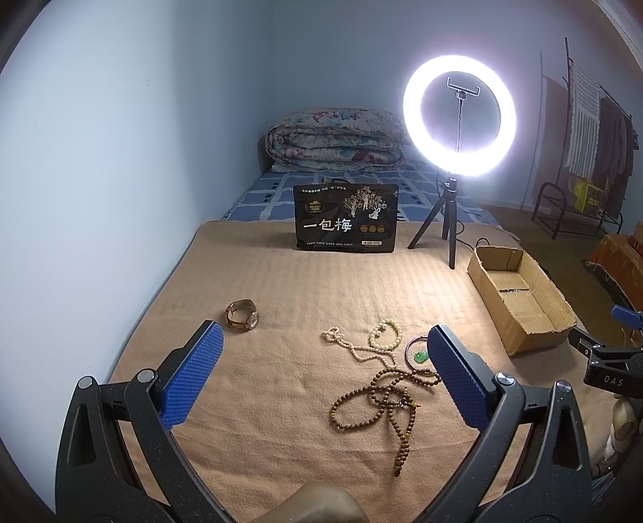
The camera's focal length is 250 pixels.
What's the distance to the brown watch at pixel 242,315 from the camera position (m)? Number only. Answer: 0.410
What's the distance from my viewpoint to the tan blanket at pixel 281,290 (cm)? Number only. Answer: 47.2
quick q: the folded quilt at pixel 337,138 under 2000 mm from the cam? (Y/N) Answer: Y
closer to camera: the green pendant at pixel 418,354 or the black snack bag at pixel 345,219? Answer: green pendant
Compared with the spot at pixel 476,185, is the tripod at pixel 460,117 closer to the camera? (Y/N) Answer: Y
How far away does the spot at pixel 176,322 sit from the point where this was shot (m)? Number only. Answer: 0.388
